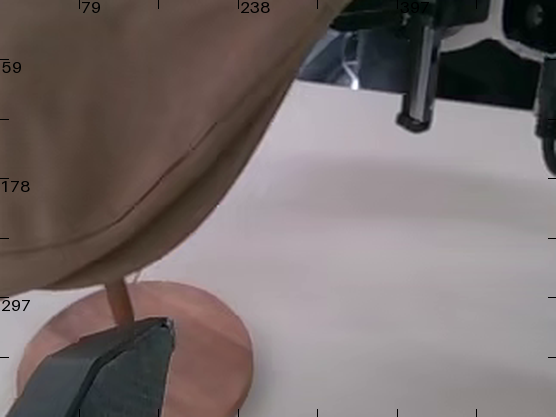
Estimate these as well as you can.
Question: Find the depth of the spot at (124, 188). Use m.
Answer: 0.229 meters

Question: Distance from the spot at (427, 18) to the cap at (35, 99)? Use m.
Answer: 0.145 meters

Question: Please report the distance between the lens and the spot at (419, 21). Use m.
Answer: 0.268 meters

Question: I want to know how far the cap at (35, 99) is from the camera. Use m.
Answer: 0.225 meters

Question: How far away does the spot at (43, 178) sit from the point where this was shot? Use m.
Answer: 0.229 meters

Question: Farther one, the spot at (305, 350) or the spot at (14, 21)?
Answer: The spot at (305, 350)

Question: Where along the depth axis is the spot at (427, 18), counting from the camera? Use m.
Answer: 0.265 meters

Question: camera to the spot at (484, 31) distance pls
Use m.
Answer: 0.284 meters

